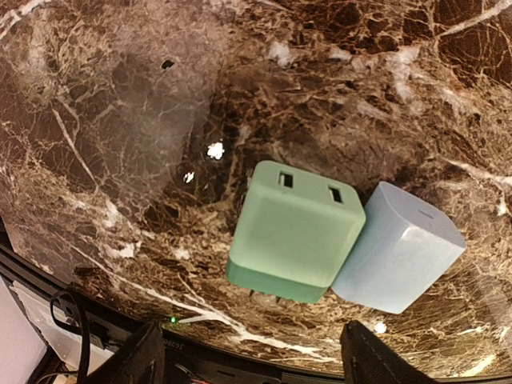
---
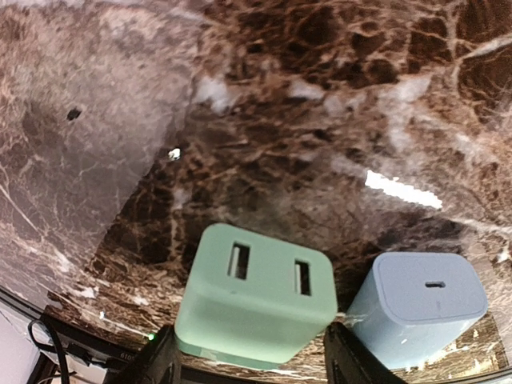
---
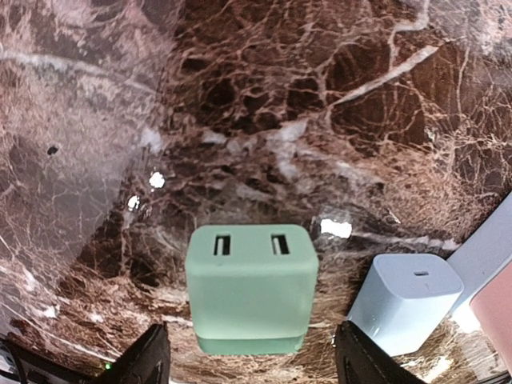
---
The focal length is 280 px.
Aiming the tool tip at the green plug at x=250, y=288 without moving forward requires 2 millimeters to the left and 31 millimeters up.
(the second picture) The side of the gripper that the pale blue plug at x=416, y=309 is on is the right.
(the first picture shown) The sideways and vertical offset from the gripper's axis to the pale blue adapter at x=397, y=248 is 47 millimeters to the right and 36 millimeters up.
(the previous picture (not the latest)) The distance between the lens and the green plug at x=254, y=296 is 64 millimeters.
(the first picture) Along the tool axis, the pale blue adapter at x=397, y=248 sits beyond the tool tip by 5 millimeters.
